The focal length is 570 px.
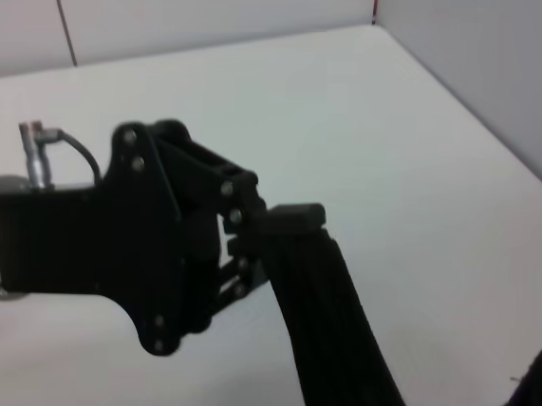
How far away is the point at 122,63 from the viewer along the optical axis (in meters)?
0.724

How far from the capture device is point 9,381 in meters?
0.395

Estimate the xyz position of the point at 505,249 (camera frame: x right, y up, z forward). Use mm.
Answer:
(199, -39, 491)

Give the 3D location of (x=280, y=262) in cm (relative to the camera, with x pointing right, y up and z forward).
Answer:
(0.3, -1.6, 15.8)

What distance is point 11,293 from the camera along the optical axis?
0.674 feet

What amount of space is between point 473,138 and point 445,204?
0.113 metres

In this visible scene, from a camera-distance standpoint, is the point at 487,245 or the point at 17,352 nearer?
the point at 17,352

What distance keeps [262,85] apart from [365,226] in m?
0.256

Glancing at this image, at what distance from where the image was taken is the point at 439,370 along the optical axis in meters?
0.405

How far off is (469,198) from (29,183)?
0.432 metres

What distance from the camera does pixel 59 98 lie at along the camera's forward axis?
2.171 ft

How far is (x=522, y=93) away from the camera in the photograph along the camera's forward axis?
0.547 m

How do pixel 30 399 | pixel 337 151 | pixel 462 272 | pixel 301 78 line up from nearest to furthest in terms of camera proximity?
pixel 30 399 → pixel 462 272 → pixel 337 151 → pixel 301 78

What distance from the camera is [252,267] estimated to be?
167 millimetres

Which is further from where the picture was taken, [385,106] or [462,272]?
[385,106]

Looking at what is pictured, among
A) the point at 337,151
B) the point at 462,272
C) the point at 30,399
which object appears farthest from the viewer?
the point at 337,151

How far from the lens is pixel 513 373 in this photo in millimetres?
403

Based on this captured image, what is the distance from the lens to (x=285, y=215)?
156 mm

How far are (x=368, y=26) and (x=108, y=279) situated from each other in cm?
70.1

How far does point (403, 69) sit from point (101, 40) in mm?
376

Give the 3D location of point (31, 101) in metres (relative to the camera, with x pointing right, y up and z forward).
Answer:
(-0.271, 0.115, 0.657)

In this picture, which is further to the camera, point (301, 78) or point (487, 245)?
point (301, 78)

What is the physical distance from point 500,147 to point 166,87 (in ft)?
1.240
